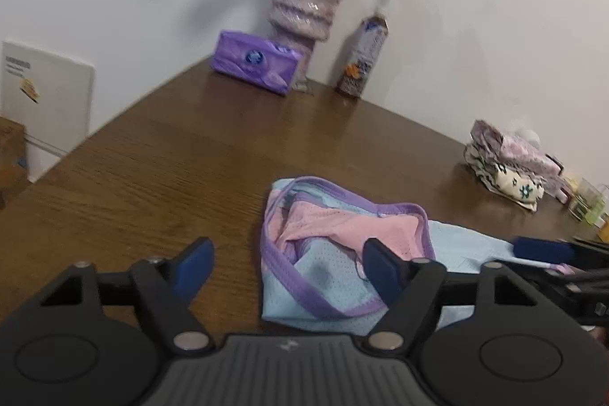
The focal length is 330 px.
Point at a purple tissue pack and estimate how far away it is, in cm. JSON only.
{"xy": [257, 60], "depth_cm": 49.7}
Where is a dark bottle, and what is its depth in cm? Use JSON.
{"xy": [363, 58], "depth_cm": 65.6}
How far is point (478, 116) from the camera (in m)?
0.761
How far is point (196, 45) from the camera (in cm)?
72.8
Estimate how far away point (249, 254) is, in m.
0.207
